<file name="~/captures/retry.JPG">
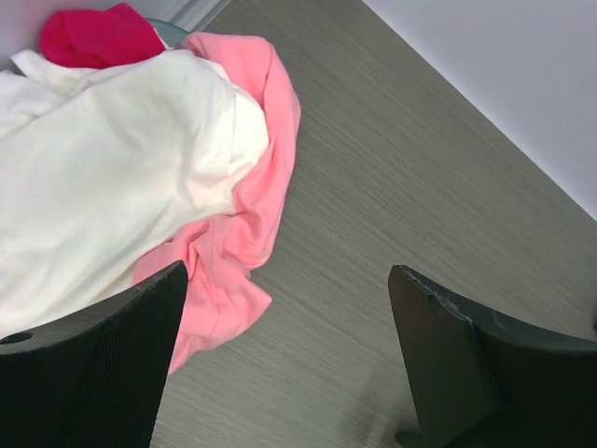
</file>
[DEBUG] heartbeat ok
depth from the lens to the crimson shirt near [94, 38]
334 millimeters.
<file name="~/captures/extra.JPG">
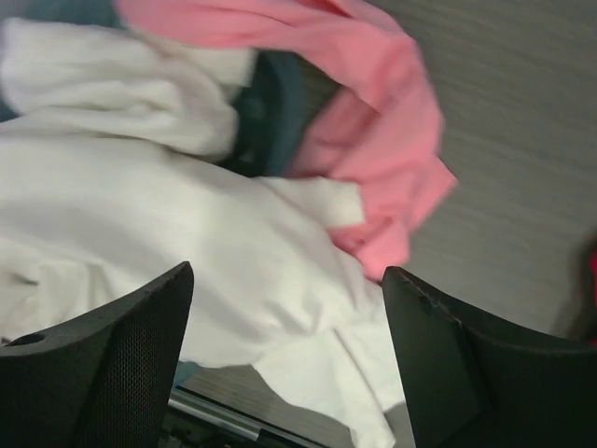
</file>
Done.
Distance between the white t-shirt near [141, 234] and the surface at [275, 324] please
133 millimeters.
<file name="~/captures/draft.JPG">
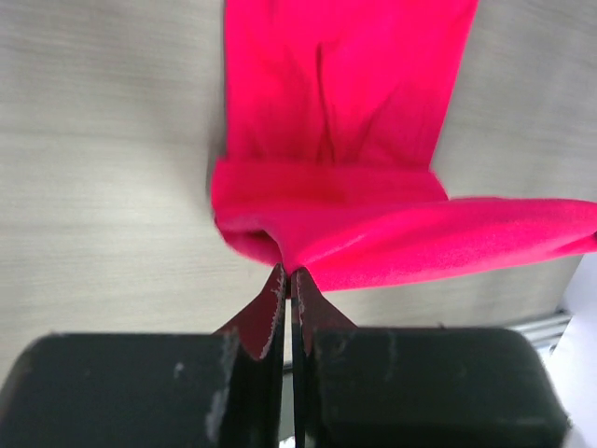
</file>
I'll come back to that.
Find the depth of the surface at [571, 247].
228 millimeters.
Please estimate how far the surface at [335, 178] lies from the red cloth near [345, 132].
41 millimeters.
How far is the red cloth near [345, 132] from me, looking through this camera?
314 millimeters.
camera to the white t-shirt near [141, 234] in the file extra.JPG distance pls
298 millimeters.
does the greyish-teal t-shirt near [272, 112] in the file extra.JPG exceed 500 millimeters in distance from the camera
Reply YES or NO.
NO.
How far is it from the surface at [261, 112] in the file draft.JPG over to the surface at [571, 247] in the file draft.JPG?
228 millimeters.
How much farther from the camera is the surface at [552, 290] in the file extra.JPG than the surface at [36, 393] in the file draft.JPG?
336 millimeters.
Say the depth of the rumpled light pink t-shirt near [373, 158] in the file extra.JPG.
331 millimeters.
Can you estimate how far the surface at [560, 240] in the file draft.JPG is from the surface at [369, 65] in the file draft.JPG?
189 millimeters.
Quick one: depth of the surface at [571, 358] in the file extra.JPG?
50 millimeters.
